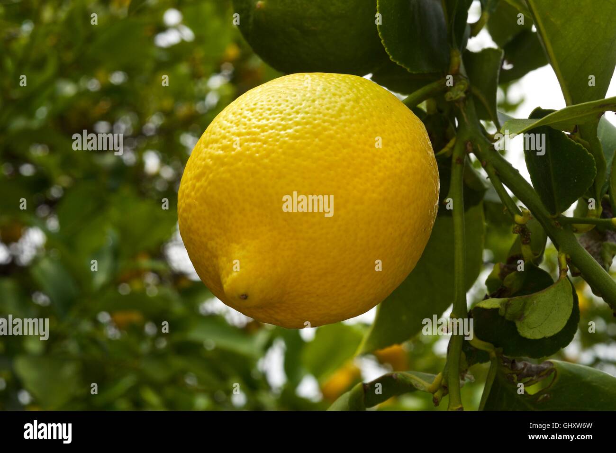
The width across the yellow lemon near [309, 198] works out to 3 inches.
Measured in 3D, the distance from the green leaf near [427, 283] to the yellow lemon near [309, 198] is 4 inches.
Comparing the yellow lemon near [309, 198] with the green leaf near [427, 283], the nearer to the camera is the yellow lemon.
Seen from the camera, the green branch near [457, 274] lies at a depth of 10 inches.
